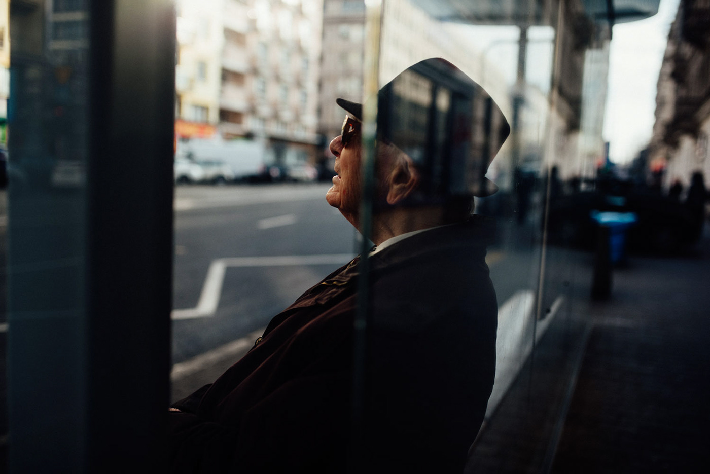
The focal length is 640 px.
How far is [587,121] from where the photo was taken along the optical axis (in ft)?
16.1

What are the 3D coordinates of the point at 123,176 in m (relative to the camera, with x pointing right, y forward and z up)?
(-0.32, 0.88, 0.08)

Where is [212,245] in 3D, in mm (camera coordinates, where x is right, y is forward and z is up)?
(-2595, 11602, -147)

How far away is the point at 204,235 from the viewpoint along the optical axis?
12734mm

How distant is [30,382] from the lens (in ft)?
3.43

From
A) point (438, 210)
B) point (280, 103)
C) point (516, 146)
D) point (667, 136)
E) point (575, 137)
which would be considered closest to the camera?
point (438, 210)

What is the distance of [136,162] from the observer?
0.88m

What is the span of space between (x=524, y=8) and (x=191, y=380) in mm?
3404

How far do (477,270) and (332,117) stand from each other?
5954 cm

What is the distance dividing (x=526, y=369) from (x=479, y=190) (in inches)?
57.1

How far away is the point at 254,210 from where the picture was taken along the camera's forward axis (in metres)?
19.5

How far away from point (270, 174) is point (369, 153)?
4124cm

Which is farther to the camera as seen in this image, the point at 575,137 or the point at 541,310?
the point at 575,137

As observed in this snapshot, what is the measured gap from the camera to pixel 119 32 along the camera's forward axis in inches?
33.5

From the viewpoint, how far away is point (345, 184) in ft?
4.97

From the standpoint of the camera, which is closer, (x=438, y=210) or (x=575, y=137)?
(x=438, y=210)

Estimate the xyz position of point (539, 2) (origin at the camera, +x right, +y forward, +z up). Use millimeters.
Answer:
(722, 2500, 920)

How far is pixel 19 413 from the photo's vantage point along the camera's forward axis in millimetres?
1084

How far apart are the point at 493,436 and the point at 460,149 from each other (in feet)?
7.80

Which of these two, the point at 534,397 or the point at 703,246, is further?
the point at 703,246

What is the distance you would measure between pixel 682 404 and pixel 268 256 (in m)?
7.44

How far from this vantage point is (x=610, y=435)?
3.64 meters

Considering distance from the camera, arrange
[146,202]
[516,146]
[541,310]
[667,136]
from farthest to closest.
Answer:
[667,136], [541,310], [516,146], [146,202]
